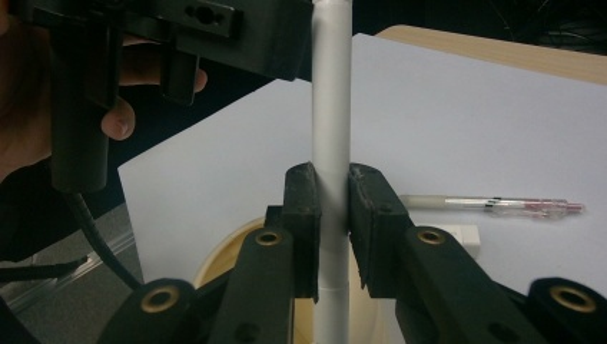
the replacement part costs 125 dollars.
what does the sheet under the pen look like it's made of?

it looks like it's made of paper.

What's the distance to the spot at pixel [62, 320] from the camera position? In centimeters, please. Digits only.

110.2

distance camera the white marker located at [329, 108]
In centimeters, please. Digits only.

8.5

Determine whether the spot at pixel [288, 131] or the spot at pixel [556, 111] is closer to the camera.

spot at pixel [556, 111]

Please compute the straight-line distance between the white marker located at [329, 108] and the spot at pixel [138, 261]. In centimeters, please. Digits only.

129.1

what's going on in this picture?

a black gripper is holding a white stick-like object upright over a round container, with a pen lying on a white sheet behind it and a hand at the left.

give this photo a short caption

gripper holding a white rod

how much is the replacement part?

125 dollars

